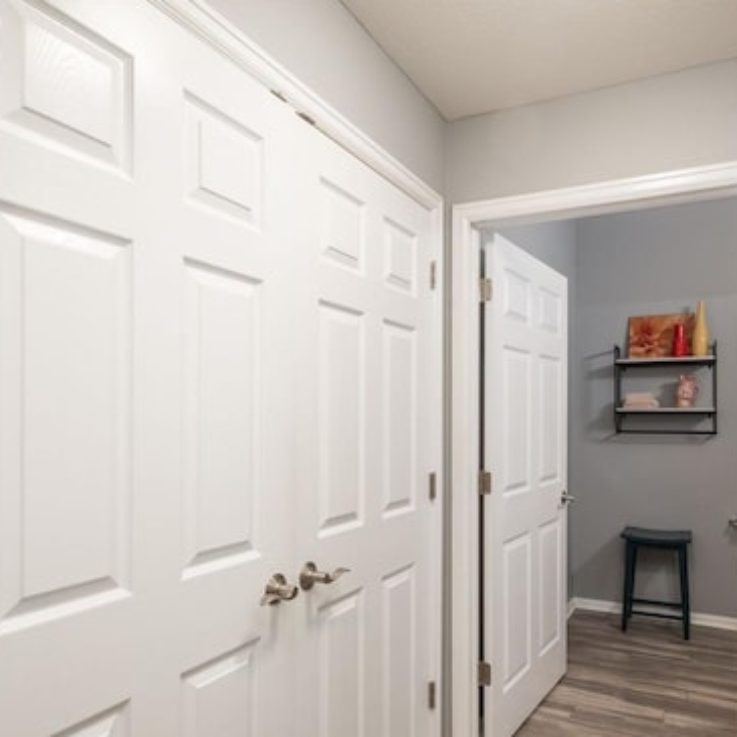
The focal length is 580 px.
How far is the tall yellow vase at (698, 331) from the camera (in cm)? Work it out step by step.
Edges: (701, 300), (699, 356)
Physical span ≈ 34.6 cm
Span in the image = √((701 − 699)² + (356 − 300)²) = 56 px
Distance = focal length × physical span ÷ span in the image = 580 × 34.6 ÷ 56 = 358.4 cm
